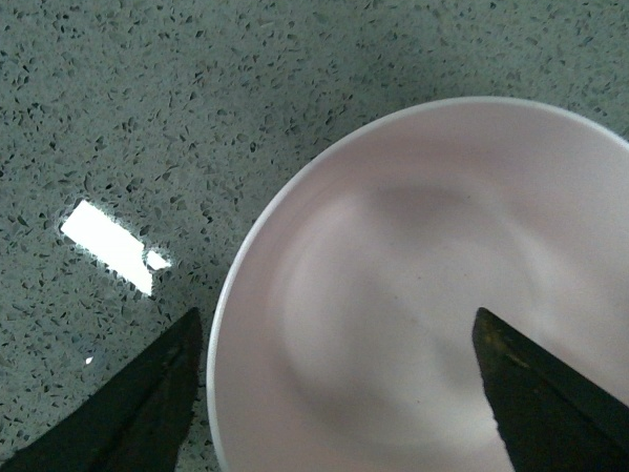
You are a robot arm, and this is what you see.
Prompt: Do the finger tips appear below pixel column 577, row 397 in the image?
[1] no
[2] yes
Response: 1

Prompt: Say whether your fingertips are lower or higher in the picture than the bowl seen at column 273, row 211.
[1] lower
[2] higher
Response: 1

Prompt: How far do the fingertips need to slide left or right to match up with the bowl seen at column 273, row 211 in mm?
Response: left by 12 mm

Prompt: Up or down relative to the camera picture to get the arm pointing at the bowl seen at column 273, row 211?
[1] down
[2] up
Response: 2

